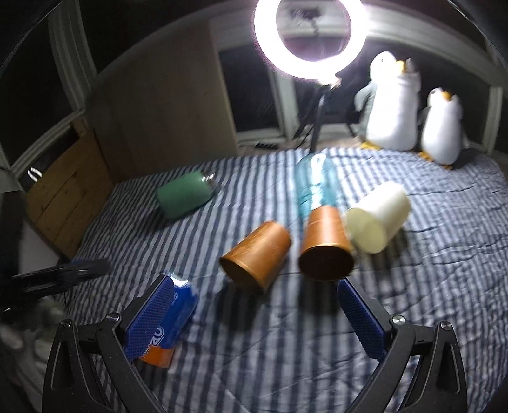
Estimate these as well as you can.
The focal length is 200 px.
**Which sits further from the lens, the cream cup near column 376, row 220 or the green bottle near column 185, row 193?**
The farther one is the green bottle.

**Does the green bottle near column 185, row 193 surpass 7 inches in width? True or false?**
False

